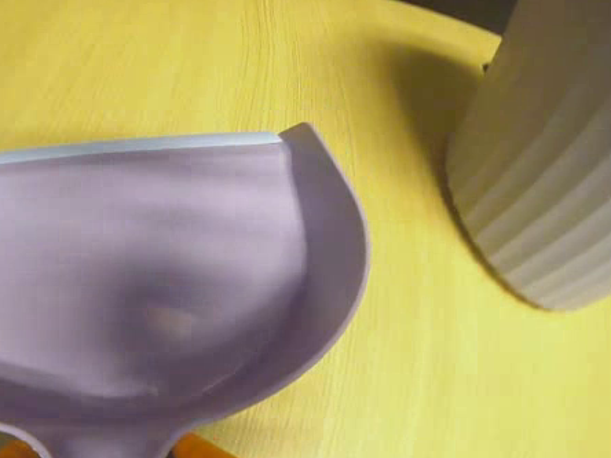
The actual distance between point (220, 57) and point (409, 118) is close to 17.3 centimeters.
Comparing point (445, 403) with point (191, 10), the object at greater depth is point (191, 10).
As far as I can tell, point (409, 118) is 36.8 centimeters from the camera.
The nearer to the camera, of point (416, 325) and point (143, 2), is point (416, 325).
Weighing point (408, 52) against point (220, 57) for camera distance, the nearer is point (220, 57).
In the real scene, point (408, 52) and point (416, 325) are separated by 32.0 centimeters, point to point.
